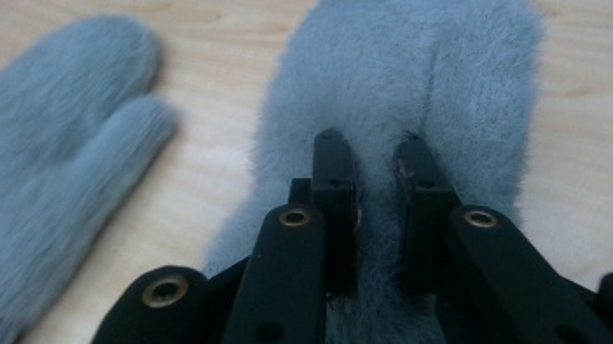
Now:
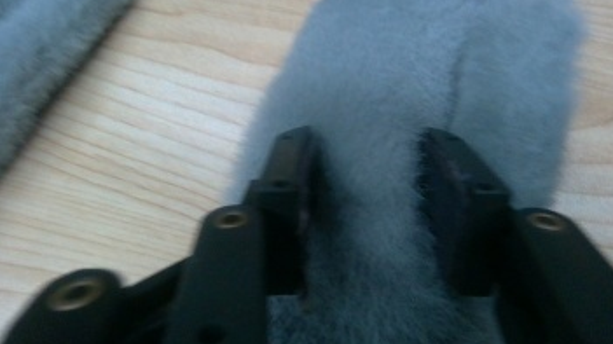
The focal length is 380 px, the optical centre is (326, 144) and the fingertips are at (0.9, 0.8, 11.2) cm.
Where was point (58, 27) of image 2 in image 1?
[115, 168]
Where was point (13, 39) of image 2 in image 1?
[81, 180]
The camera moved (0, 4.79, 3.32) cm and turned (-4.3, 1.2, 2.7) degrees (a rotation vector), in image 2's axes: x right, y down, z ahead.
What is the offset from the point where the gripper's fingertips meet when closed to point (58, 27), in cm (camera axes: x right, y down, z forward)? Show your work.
In image 1: (115, 168)
Lens distortion: small
Corrected for the turn = (115, 168) rotated by (4.3, -1.2, -2.7) degrees = (106, 150)
Shift in y = 150 - 27 = 123 px
Pixels from centre = 150 - 144 = 6 px
Depth = (focal length * move down - pixels from centre * move ahead) / shift = (380 * 4.79 - 6 * 3.32) / 123 = (1820.2 - 19.92) / 123 = 1800.28 / 123 = 14.6 cm
Right of the camera = (x - centre x) * depth / focal length = (58 - 326) * 14.6 / 380 = -10.3 cm
Down from the camera = (y - centre y) * depth / focal length = (27 - 144) * 14.6 / 380 = -4.5 cm
From the fingertips = (right, down, depth) - fingertips = (-10.3, -4.5, 14.6) - (0.9, 0.8, 11.2) = (-11.2, -5.3, 3.4) cm
Between the fingers? no
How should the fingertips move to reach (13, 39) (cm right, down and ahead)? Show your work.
In image 1: (81, 180)
Lens distortion: small
Corrected for the turn = (81, 180) rotated by (4.3, -1.2, -2.7) degrees = (72, 163)
Shift in y = 163 - 39 = 124 px
Pixels from centre = 163 - 144 = 19 px
Depth = (focal length * move down - pixels from centre * move ahead) / shift = (380 * 4.79 - 19 * 3.32) / 124 = (1820.2 - 63.08) / 124 = 1757.12 / 124 = 14.2 cm
Right of the camera = (x - centre x) * depth / focal length = (13 - 326) * 14.2 / 380 = -11.7 cm
Down from the camera = (y - centre y) * depth / focal length = (39 - 144) * 14.2 / 380 = -3.9 cm
From the fingertips = (right, down, depth) - fingertips = (-11.7, -3.9, 14.2) - (0.9, 0.8, 11.2) = (-12.6, -4.7, 3.0) cm
Between the fingers? no
